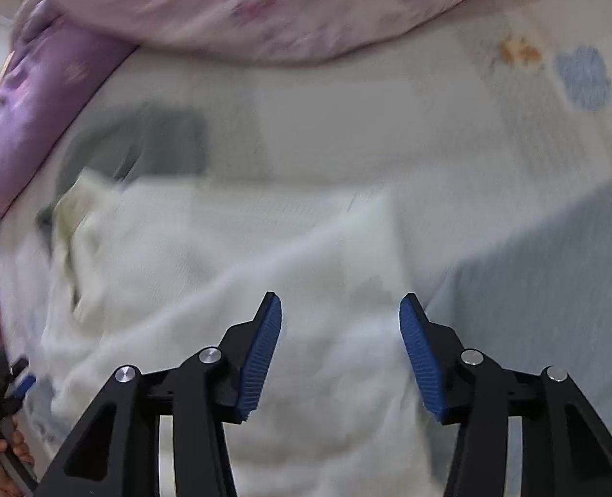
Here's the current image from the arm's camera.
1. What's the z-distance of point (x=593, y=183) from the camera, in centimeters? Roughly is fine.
around 13 cm
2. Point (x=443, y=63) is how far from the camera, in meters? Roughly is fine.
around 0.17 m
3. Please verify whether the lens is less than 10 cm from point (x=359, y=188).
no
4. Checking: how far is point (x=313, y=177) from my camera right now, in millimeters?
around 200 mm
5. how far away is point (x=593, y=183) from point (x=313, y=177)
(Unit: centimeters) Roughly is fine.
around 21 cm
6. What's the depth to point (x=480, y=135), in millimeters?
around 164 mm
